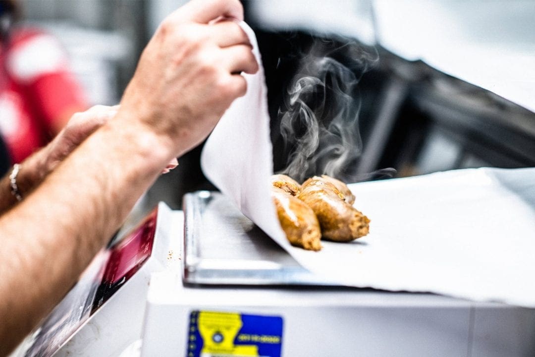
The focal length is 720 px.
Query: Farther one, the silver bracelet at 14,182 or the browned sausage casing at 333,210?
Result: silver bracelet
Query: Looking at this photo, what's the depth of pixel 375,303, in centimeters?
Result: 68.5
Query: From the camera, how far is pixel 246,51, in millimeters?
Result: 694
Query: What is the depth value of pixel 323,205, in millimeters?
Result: 764
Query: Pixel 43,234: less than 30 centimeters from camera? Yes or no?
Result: no
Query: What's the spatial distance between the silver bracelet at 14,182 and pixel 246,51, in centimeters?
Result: 45.7
